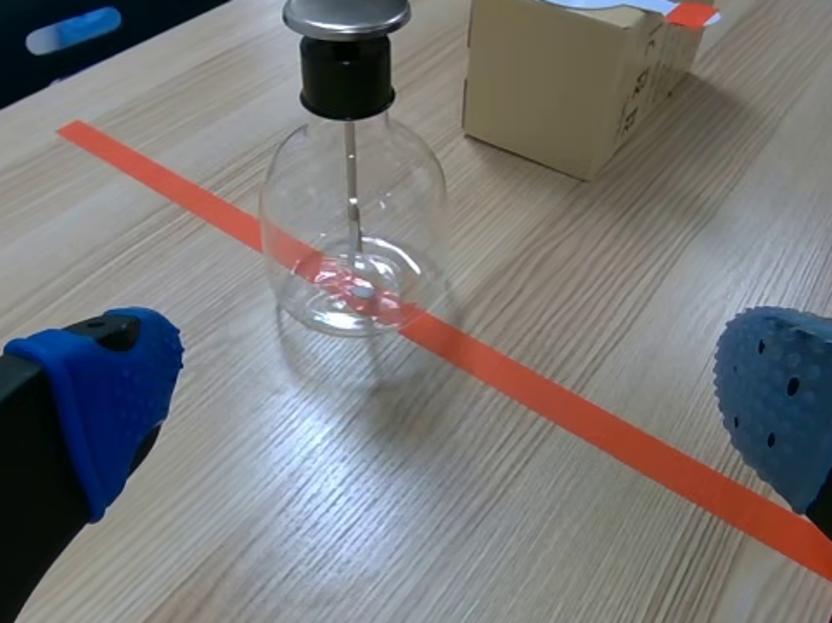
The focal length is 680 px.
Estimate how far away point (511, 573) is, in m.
0.265
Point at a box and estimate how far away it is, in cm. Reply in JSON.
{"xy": [566, 80], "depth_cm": 40.0}
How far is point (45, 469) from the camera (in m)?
0.083
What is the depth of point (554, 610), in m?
0.255
